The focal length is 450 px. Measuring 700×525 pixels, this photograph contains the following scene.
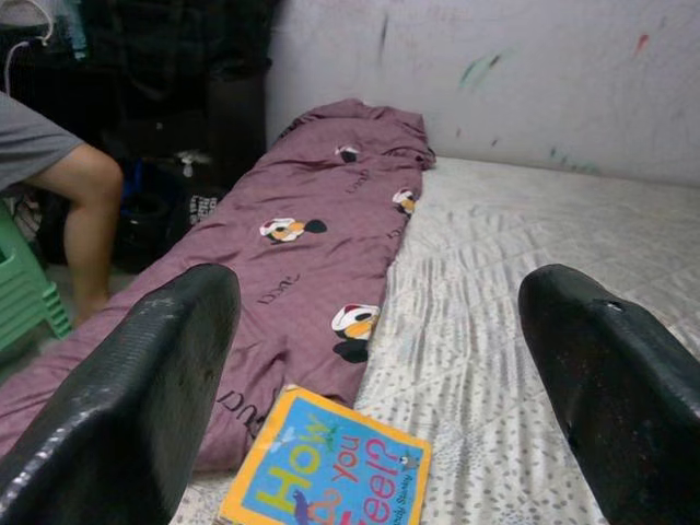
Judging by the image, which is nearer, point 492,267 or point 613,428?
point 613,428

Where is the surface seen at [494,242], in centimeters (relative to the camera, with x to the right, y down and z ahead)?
(30.1, -4.3, 96.1)

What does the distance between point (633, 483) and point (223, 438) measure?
0.458m

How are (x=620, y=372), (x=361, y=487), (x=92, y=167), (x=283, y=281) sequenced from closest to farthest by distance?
(x=620, y=372) < (x=361, y=487) < (x=283, y=281) < (x=92, y=167)

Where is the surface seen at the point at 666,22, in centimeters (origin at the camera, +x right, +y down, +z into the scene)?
(84.0, -64.7, 120.6)

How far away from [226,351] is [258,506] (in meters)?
0.385

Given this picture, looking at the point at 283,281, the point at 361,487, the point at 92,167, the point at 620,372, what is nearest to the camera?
the point at 620,372

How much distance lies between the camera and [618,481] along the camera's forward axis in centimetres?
6.8

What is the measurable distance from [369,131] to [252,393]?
3.292 ft

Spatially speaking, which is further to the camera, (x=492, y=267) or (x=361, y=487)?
(x=492, y=267)

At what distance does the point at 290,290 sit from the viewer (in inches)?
29.67

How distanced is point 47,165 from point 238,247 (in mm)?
478

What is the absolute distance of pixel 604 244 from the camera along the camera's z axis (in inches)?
38.83

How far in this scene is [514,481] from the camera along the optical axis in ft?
1.585

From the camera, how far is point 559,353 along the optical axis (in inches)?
3.33

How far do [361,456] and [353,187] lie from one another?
29.93 inches

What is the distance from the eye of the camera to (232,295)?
98 mm

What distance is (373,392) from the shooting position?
23.12 inches

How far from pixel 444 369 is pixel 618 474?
57.6 cm

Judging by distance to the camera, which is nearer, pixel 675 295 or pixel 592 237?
pixel 675 295

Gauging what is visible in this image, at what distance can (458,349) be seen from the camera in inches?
26.08

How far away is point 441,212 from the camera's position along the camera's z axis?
108.0 centimetres

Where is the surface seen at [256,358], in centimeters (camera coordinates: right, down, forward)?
(-12.5, 12.2, 56.7)
